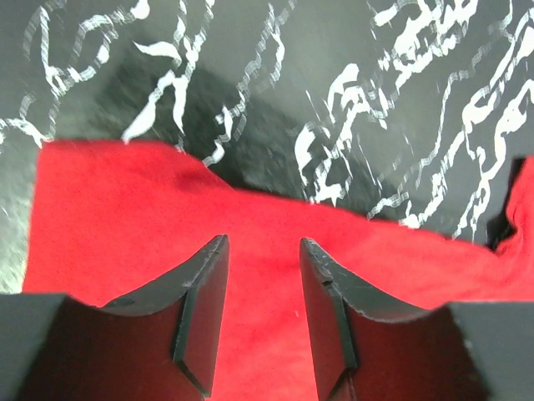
By how much should the gripper move forward to bring its tips level with the red cloth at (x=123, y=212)?
1) 2.9 inches 2) 0.5 inches 3) 1.6 inches 4) 0.9 inches
3) 1.6 inches

Does the red cloth appear on the left or right relative to the tool tip?
1) right 2) left
2) left

